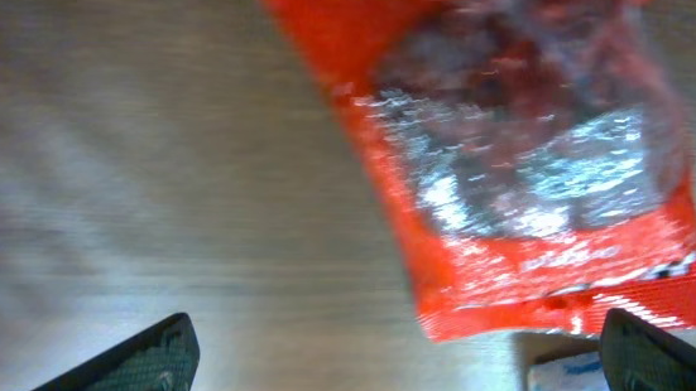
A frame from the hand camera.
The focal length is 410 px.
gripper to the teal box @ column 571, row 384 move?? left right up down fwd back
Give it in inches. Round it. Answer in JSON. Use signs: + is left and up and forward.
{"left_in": -3, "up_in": -4, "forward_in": 2}

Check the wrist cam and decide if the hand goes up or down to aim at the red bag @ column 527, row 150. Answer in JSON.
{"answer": "up"}

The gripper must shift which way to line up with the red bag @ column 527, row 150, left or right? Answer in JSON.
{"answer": "right"}

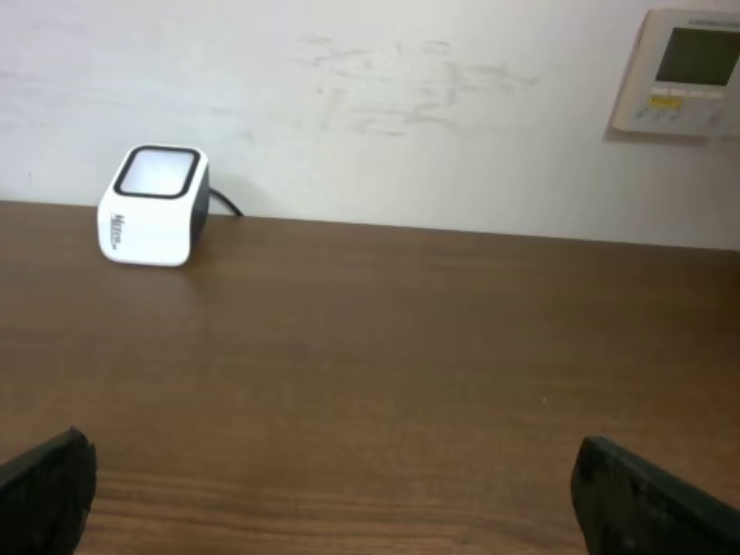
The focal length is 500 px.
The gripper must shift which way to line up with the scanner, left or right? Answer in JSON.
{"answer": "left"}

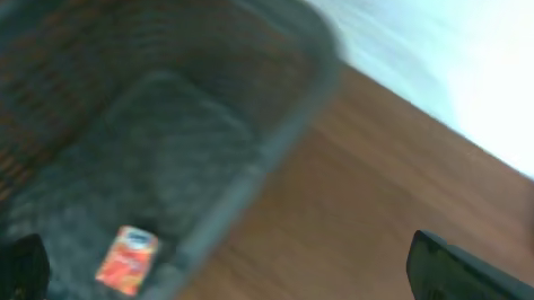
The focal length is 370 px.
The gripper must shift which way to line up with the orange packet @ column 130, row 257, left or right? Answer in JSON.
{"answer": "left"}

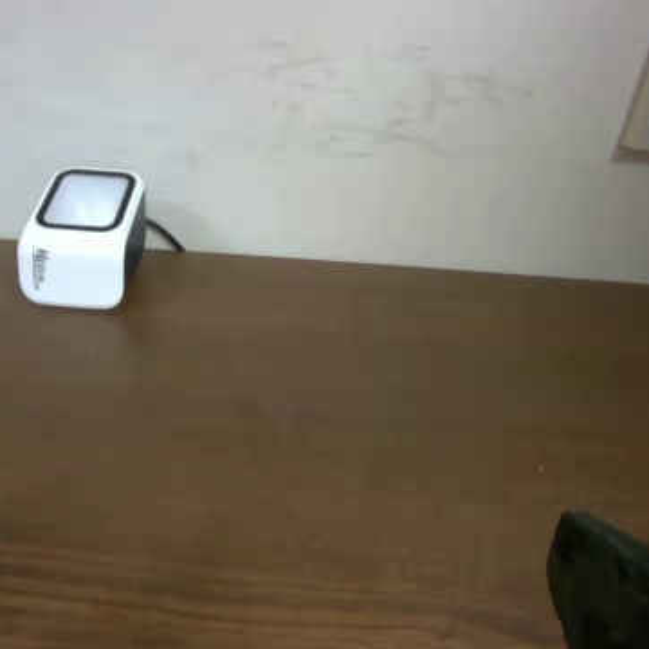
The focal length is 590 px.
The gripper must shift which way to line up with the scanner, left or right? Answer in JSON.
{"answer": "left"}

